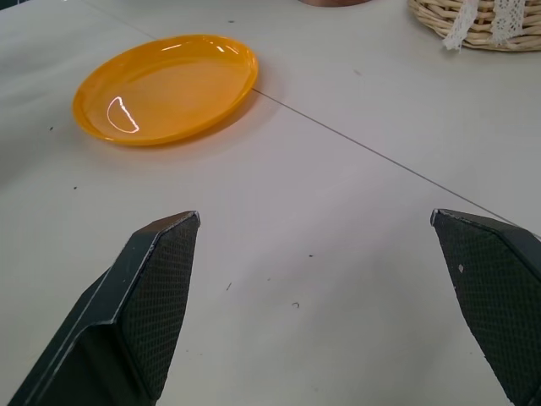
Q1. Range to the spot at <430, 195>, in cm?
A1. It's roughly 24.7cm from the lens.

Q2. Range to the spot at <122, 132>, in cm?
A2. It's roughly 33.1cm from the lens.

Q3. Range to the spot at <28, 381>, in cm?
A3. It's roughly 5.2cm from the lens.

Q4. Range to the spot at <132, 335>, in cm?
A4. It's roughly 6.1cm from the lens.

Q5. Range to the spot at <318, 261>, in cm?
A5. It's roughly 21.5cm from the lens.

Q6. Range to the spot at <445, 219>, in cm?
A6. It's roughly 9.7cm from the lens.

